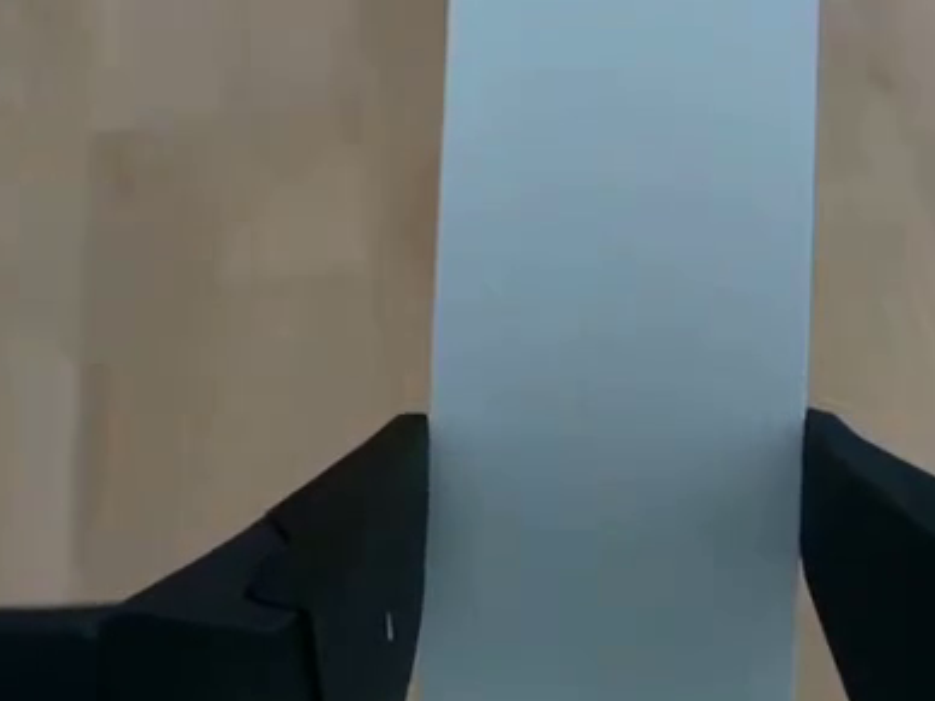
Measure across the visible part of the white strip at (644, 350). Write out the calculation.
Actual size ≈ 4.8 cm
Opposite edges: (434, 342), (805, 357)
Size in the image = √((805 - 434)² + (357 - 342)²) = 371 px
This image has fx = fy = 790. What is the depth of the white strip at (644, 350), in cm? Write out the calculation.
Distance = focal length · actual size / size in the image = 790 · 4.8 / 371 = 10.2 cm
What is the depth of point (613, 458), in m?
0.10
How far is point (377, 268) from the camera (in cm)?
23.3
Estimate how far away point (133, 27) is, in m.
0.26
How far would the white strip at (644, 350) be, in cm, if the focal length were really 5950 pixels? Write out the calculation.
Distance = focal length · actual size / size in the image = 5950 · 4.8 / 371 = 77.0 cm
